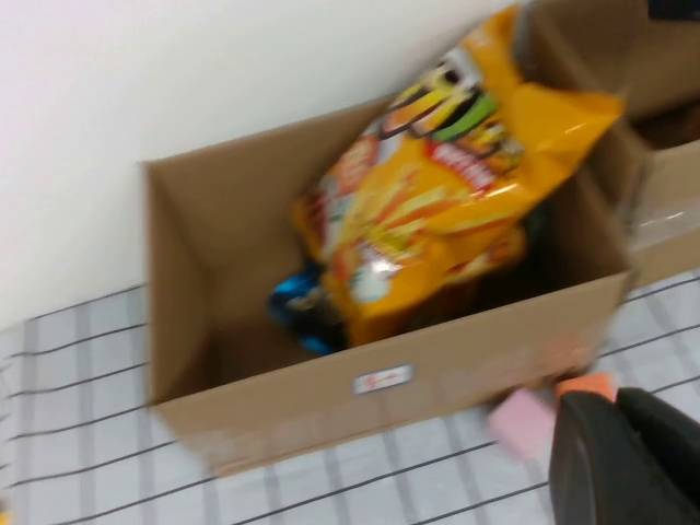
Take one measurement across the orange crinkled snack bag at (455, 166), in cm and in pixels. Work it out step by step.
True size ~ 21.7 cm
Edges: (330, 296), (535, 84)
Apparent size = sqrt((535 - 330)**2 + (296 - 84)**2) = 295 px
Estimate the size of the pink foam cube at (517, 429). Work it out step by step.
True size ~ 4.3 cm
Edges: (502, 443), (545, 404)
Apparent size = sqrt((545 - 502)**2 + (443 - 404)**2) = 58 px
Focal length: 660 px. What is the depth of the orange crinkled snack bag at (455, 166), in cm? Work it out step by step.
Depth = focal length * true size / apparent size = 660 * 21.7 / 295 = 48.5 cm
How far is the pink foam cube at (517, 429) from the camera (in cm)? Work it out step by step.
Depth = focal length * true size / apparent size = 660 * 4.3 / 58 = 48.9 cm
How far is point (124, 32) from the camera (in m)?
0.434
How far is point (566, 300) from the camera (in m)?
0.408
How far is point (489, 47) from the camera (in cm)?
46.4
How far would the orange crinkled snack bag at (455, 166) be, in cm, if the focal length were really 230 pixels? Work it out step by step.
Depth = focal length * true size / apparent size = 230 * 21.7 / 295 = 16.9 cm
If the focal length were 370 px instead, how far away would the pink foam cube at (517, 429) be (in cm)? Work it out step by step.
Depth = focal length * true size / apparent size = 370 * 4.3 / 58 = 27.4 cm
